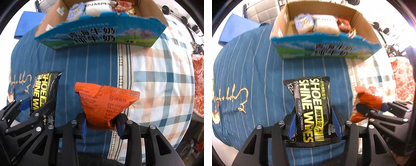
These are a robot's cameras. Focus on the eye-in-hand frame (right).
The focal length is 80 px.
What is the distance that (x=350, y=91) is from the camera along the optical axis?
26.3 cm

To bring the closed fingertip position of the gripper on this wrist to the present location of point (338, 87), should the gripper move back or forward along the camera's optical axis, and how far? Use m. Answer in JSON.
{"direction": "forward", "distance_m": 0.130}

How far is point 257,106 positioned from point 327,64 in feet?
0.97

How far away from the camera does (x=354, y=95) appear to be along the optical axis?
26.2cm

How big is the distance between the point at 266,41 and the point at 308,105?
343 millimetres

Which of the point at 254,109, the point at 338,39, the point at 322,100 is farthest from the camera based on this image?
the point at 254,109

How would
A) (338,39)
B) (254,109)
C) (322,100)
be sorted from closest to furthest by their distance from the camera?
1. (322,100)
2. (338,39)
3. (254,109)

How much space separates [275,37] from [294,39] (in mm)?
44

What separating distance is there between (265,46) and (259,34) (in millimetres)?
116

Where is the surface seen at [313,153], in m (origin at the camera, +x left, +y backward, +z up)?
(0.004, -0.214, -0.250)

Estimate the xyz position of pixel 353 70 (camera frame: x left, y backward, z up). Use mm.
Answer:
(-153, -274, 65)

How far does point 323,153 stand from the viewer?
0.714 feet

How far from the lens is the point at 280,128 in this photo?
0.212 ft

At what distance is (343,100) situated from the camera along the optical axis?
257mm

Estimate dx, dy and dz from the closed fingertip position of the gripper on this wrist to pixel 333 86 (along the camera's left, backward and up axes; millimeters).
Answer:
(-65, -129, 35)

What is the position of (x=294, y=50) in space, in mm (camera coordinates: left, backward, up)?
(60, -201, 104)

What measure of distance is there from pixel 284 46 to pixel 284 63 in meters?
0.09

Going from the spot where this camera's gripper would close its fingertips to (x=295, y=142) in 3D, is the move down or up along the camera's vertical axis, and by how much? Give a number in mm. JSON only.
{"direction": "down", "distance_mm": 43}

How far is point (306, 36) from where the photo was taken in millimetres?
146

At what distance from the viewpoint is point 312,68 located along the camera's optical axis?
262 mm

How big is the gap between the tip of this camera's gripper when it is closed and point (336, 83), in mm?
159

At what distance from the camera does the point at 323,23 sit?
9.15 inches

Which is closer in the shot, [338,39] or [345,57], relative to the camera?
[338,39]

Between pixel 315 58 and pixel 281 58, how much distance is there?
0.12m

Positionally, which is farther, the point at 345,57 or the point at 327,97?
the point at 345,57

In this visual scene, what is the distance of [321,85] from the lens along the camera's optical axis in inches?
4.28

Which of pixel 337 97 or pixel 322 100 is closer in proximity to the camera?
pixel 322 100
